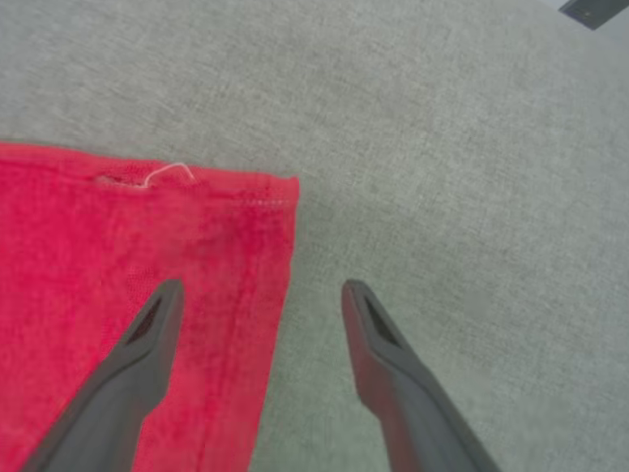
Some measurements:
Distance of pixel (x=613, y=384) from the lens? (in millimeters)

Depth: 209 millimeters.

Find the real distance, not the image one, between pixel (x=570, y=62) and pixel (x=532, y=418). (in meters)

approx 0.183 meters

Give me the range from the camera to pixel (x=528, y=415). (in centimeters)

Somewhere near 19.3 centimeters.

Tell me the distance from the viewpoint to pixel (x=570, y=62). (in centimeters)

Pixel (x=570, y=62) sits about 23.0 centimeters away.

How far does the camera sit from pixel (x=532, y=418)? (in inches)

Roughly 7.6 inches from the viewpoint.

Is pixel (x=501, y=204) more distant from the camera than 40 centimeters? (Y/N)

N

